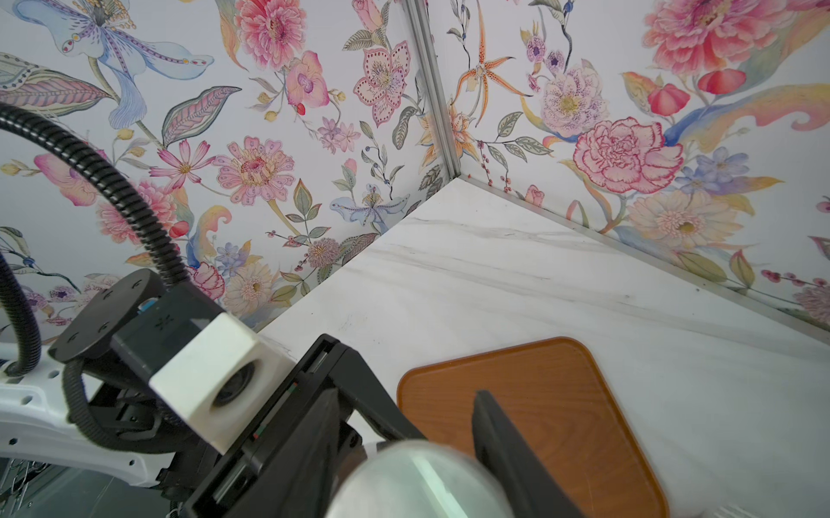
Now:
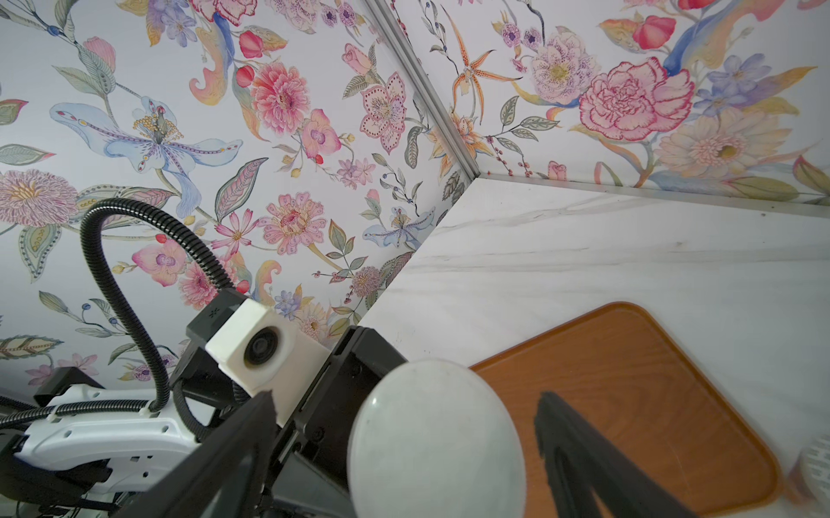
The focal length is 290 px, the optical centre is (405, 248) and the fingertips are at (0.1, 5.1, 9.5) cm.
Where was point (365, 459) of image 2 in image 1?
out of view
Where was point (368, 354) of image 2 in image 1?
[346, 382]
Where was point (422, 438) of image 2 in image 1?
out of view
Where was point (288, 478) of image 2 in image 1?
out of view
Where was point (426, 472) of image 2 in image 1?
out of view
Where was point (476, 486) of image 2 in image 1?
out of view
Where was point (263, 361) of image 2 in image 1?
[230, 400]
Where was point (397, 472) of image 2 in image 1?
out of view
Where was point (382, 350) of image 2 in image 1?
[363, 378]
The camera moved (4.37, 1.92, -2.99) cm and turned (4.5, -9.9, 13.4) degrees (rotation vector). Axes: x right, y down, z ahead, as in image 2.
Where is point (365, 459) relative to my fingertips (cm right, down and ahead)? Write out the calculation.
Same point in image 1: out of view, so can't triangulate
Depth by eye ≈ 8.3 cm
Right of the camera ≈ -1.2 cm
Down from the camera ≈ 5.7 cm
From the fingertips = (right, down, depth) − fingertips = (-1.2, 5.7, 8.3) − (0.1, 5.1, 9.5) = (-1.3, 0.6, -1.2) cm
Would closing now pinch that exact spot? yes
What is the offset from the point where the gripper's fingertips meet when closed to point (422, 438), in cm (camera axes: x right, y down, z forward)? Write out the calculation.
Same point in image 1: out of view, so can't triangulate
Depth by eye ≈ 8.5 cm
Right of the camera ≈ 0.5 cm
Down from the camera ≈ 5.2 cm
From the fingertips = (right, down, depth) − fingertips = (0.5, 5.2, 8.5) − (0.1, 5.1, 9.5) = (0.4, 0.1, -1.0) cm
Would closing now pinch that exact spot? yes
